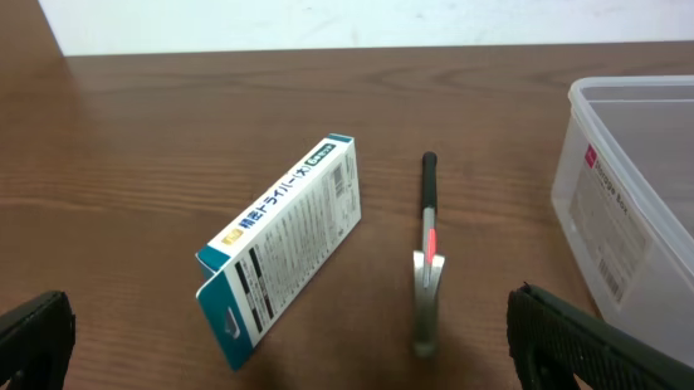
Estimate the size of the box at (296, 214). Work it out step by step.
Real size ≈ 14.5 cm
Opposite edges: (209, 322), (354, 143)
Apparent size = sqrt((354 - 209)^2 + (322 - 143)^2) = 230 px
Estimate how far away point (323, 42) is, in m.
0.608
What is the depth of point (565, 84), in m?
0.466
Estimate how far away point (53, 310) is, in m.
0.083
